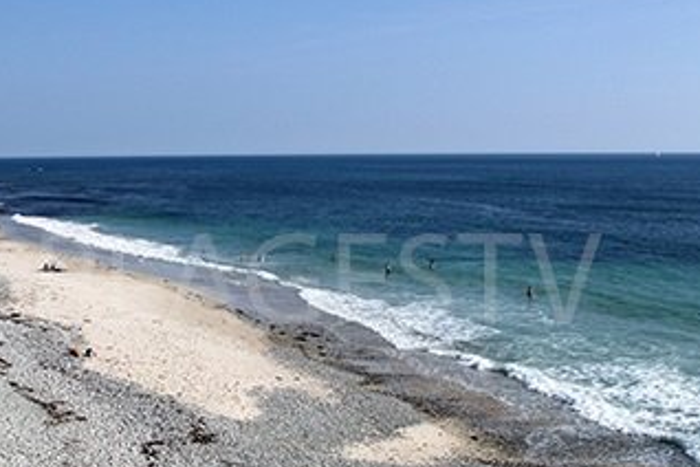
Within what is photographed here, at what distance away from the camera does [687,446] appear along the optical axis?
21.9 m

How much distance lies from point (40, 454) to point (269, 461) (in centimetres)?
486

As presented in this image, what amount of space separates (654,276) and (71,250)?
115ft

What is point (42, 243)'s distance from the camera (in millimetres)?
60122

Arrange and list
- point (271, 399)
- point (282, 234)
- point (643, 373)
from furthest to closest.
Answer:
1. point (282, 234)
2. point (643, 373)
3. point (271, 399)

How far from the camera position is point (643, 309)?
39.3 m

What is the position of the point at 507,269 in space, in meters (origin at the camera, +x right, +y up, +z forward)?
(8.64, -2.03, 50.39)

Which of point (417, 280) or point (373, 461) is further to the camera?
point (417, 280)

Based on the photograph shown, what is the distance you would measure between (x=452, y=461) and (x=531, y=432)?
3210mm

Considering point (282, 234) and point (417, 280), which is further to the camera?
point (282, 234)

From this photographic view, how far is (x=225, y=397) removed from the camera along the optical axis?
24.0 metres

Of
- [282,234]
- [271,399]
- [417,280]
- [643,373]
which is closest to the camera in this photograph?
[271,399]

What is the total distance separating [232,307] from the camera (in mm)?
38217

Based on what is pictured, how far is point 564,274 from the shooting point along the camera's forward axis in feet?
159

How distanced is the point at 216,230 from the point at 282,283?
2827 centimetres

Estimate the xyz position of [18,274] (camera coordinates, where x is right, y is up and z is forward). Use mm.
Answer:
(-16759, -2072, 43639)

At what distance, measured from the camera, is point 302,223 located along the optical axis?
259ft

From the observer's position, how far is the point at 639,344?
108ft

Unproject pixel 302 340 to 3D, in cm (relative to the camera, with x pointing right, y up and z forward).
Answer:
(-175, -390, 3239)

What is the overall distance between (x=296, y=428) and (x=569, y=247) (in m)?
42.0

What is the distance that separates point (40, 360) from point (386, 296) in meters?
19.2

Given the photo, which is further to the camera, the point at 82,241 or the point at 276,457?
the point at 82,241

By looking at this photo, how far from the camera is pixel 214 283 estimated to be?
45.0 m
